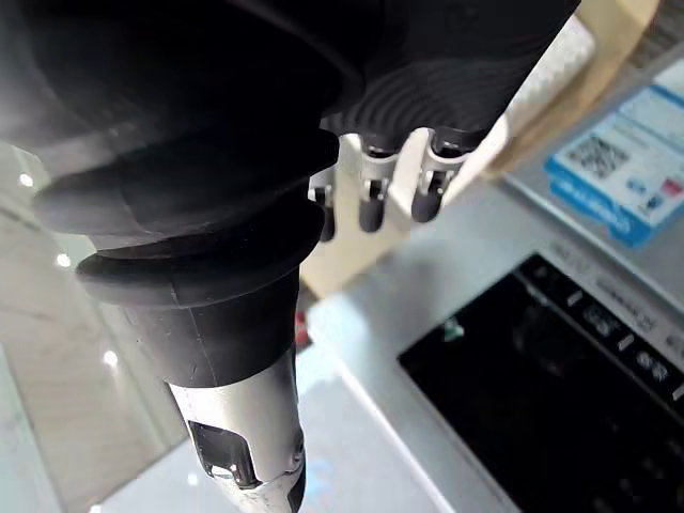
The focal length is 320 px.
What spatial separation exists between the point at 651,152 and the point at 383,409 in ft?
0.677

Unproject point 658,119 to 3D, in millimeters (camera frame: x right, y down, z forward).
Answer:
(194, -90, 189)

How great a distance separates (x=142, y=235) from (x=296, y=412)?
5.6cm

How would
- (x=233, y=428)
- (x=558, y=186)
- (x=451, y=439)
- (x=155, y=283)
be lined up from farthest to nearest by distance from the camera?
(x=558, y=186)
(x=451, y=439)
(x=233, y=428)
(x=155, y=283)

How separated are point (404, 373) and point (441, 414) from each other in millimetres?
22

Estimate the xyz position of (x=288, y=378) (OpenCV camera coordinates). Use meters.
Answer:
(-0.010, 0.025, 0.074)

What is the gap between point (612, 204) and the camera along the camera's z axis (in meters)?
0.171

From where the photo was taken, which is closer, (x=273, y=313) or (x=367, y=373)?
(x=273, y=313)

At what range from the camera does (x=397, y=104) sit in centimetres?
7.6

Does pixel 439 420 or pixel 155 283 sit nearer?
pixel 155 283

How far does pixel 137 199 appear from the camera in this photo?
0.043 meters

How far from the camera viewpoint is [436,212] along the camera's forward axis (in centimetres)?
15.1

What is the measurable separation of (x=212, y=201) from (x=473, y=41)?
0.182 feet

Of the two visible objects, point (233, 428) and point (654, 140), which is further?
point (654, 140)

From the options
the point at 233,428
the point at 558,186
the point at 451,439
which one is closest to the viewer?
the point at 233,428

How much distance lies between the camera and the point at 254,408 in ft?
0.231

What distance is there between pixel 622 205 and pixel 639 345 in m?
0.075

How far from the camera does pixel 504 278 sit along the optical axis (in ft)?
0.530

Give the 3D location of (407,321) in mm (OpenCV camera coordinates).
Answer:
(36, 25, 159)

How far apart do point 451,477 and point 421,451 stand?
1.4cm

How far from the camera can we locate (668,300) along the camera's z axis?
0.149 meters

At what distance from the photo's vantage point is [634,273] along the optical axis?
15.5 cm

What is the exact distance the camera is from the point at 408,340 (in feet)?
0.507
